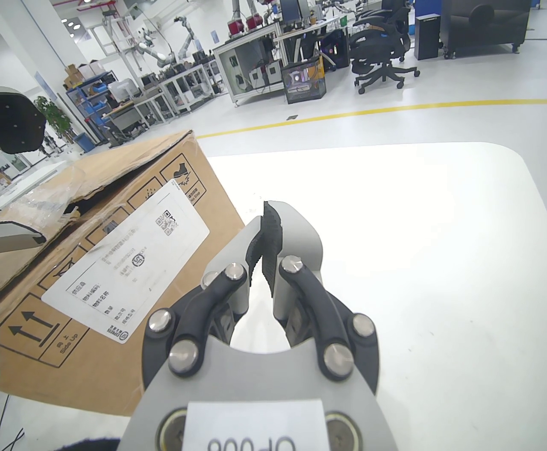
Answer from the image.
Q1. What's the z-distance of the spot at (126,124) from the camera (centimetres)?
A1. 463.3

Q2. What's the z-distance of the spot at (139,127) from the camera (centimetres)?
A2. 478.8

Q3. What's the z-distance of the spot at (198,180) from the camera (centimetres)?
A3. 21.7

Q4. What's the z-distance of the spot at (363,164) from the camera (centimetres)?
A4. 33.8

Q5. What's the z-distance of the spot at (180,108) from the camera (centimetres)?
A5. 442.1

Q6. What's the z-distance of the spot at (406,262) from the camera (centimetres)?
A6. 20.2

